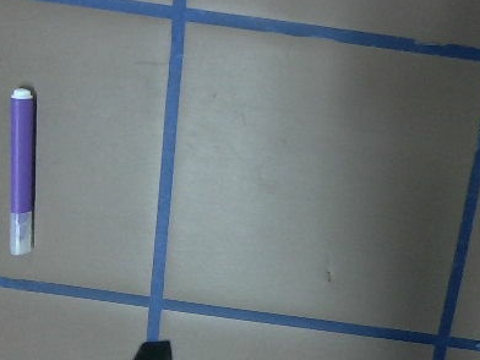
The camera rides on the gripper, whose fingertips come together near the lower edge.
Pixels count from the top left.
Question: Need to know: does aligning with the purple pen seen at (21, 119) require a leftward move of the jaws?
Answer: yes

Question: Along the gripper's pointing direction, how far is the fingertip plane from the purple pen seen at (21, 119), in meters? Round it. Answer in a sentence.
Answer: The forward distance from the fingertips along the gripper's pointing direction to the purple pen seen at (21, 119) is 0.27 meters.

